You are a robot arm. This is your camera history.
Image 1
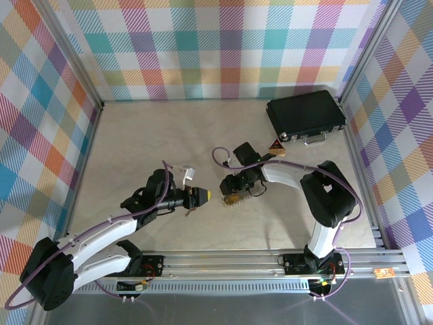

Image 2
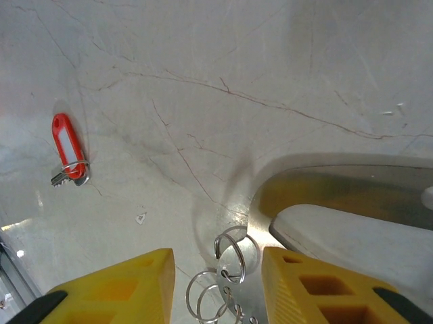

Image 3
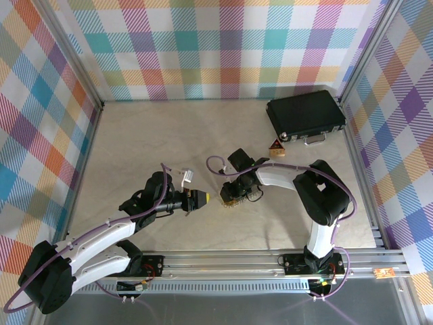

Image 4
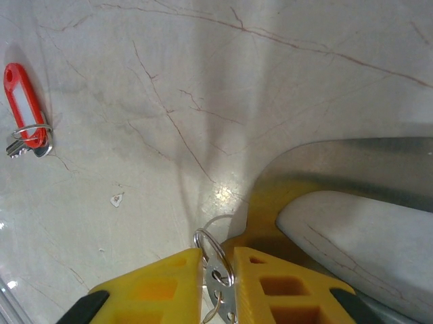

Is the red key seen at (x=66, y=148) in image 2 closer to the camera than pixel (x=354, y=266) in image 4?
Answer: Nope.
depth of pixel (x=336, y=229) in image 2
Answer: 100 mm.
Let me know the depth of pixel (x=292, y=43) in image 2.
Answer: 98 mm.
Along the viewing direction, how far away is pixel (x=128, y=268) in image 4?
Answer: 133 mm.
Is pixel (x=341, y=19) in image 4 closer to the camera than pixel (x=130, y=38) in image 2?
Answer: Yep.
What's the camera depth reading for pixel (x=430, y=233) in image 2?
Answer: 85 mm.
